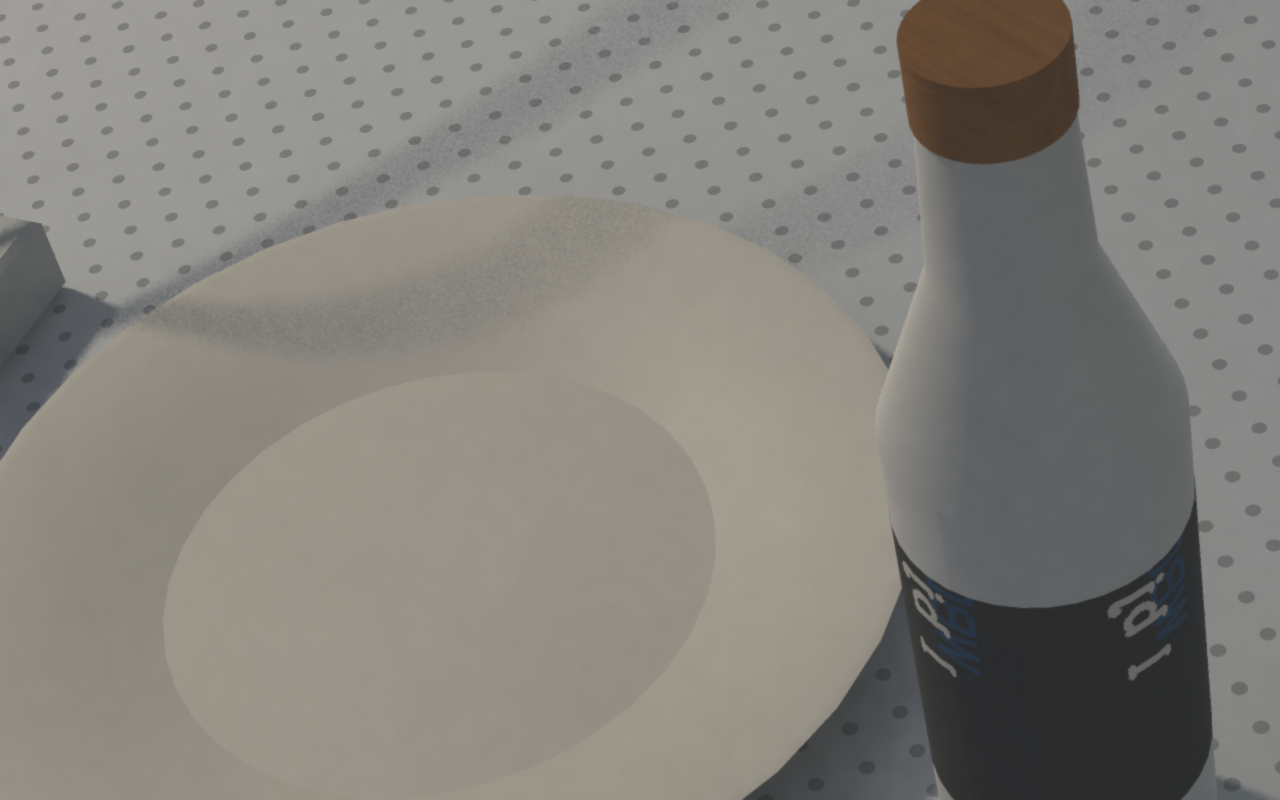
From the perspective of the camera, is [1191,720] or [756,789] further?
[756,789]

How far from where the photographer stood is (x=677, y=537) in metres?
0.77

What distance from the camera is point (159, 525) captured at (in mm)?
800

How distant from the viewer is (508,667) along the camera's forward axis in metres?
0.75

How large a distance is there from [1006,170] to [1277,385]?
0.27 meters

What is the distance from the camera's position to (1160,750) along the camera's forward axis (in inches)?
24.62

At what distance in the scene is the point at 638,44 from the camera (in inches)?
36.13

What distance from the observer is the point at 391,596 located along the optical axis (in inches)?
30.36

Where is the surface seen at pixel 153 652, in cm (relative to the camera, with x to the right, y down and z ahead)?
(-12.2, 6.3, 77.1)

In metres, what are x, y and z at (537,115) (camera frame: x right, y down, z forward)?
(-0.030, -0.083, 0.902)

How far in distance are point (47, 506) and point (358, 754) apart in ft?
0.40

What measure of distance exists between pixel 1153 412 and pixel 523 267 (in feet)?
0.97

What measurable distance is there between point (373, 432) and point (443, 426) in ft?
0.06

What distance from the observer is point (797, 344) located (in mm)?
791

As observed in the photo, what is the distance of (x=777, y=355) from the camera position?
0.79 meters

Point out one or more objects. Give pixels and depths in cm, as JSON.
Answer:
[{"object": "plate", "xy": [450, 521], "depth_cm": 78.6}]

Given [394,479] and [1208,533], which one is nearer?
[1208,533]

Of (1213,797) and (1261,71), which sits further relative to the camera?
(1261,71)
